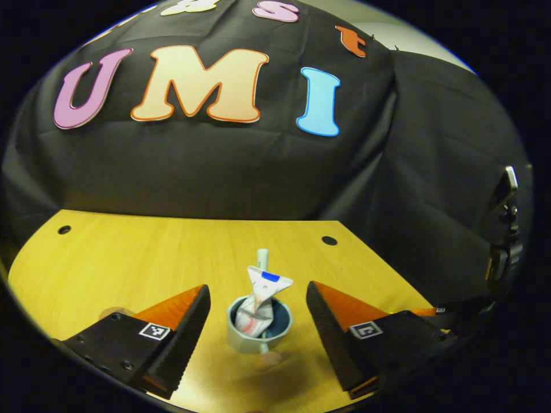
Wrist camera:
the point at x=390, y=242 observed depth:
646 mm
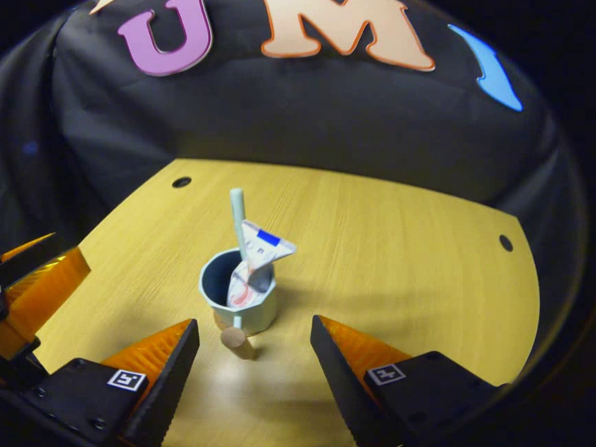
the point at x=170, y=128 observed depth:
469 mm
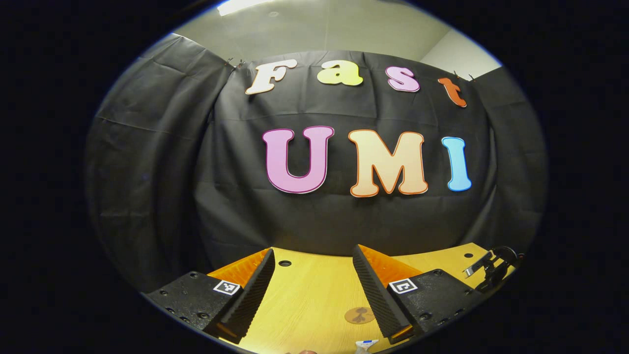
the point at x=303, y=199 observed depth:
670 mm
